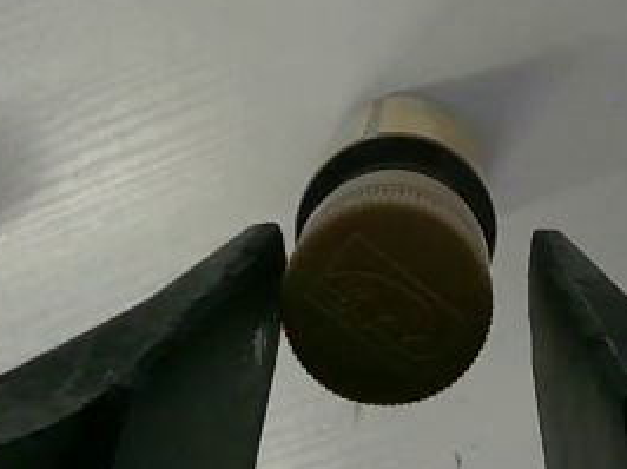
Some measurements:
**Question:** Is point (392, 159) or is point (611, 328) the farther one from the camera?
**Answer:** My answer is point (392, 159).

